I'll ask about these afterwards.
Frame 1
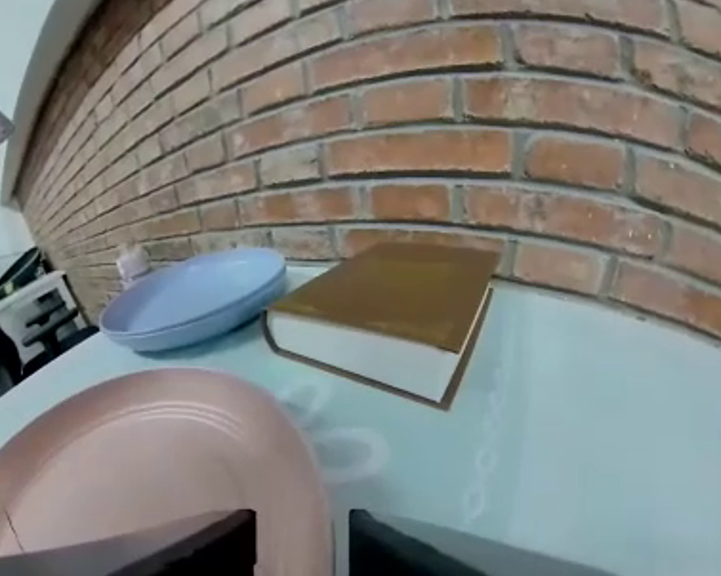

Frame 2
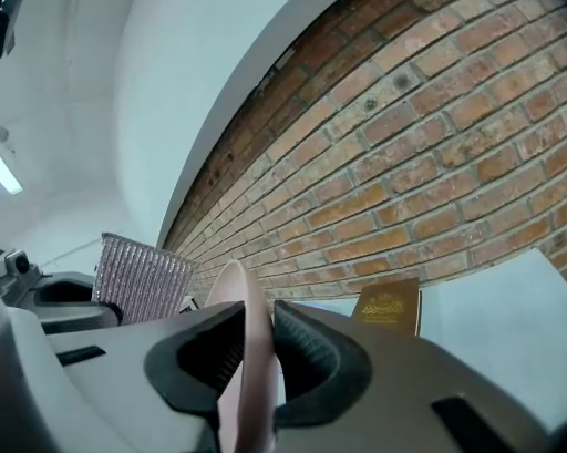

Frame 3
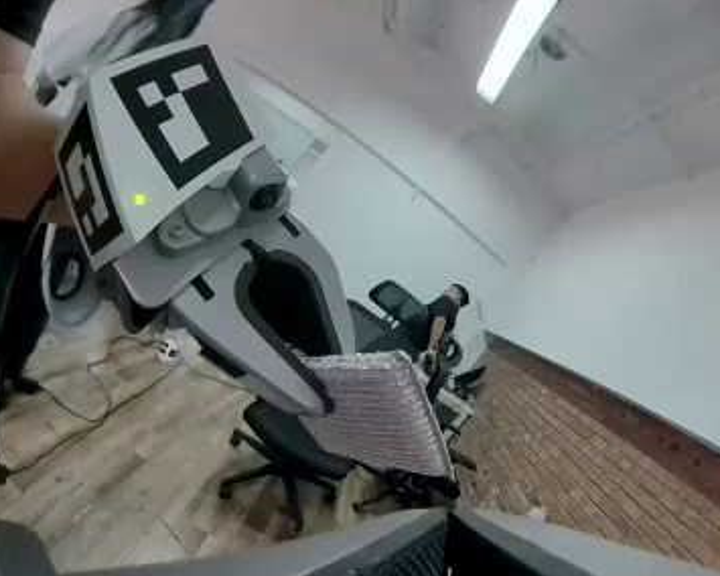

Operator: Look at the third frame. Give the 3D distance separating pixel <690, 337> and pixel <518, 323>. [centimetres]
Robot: 164.1 centimetres
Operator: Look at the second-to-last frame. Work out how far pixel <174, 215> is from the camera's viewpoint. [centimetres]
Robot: 99.4 centimetres
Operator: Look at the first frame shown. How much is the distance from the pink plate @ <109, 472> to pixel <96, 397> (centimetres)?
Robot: 5.8 centimetres
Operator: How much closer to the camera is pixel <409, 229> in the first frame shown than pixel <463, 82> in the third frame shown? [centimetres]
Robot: 261.7 centimetres
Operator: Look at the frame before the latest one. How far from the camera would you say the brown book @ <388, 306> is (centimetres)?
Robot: 33.9 centimetres
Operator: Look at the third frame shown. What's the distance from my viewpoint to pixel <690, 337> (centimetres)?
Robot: 75.4 centimetres
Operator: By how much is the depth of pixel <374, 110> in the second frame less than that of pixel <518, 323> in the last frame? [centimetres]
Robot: 208.3 centimetres
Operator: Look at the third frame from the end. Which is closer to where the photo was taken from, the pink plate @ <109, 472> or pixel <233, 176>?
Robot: the pink plate @ <109, 472>
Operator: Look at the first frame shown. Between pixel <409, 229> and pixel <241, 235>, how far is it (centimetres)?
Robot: 31.1 centimetres
